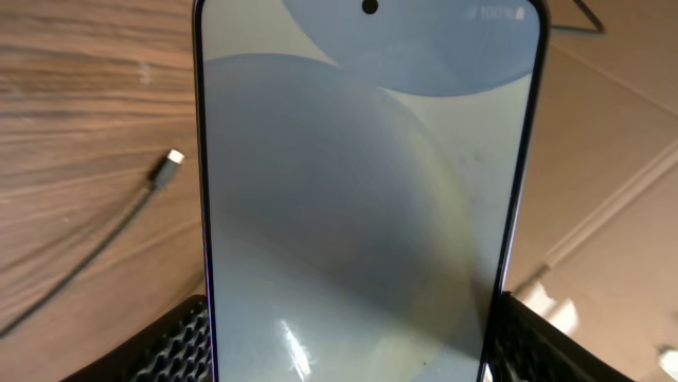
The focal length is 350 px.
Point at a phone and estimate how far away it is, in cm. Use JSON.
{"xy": [366, 96], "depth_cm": 7.5}
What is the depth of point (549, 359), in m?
0.06
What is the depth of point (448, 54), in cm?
7.1
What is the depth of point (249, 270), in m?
0.09
